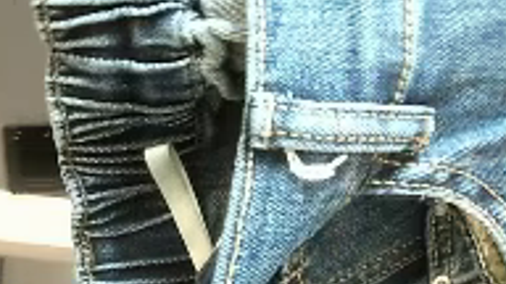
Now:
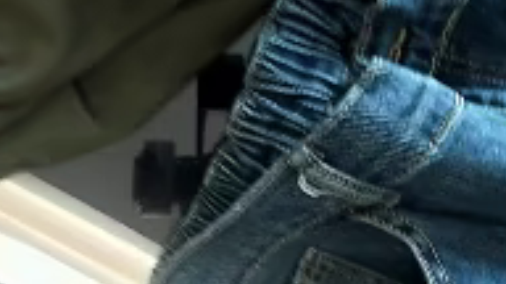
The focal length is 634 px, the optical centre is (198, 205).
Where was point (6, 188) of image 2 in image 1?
out of view
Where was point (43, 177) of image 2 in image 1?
out of view
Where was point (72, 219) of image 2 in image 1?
out of view
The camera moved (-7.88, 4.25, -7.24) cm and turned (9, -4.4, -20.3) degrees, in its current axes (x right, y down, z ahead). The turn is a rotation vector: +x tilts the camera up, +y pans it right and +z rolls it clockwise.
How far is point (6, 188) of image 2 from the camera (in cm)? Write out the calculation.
Same point in image 1: out of view, so can't triangulate
Depth by eye ≈ 31.3 cm
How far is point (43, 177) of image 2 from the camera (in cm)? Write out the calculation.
Same point in image 1: out of view, so can't triangulate
Depth by eye ≈ 31.2 cm
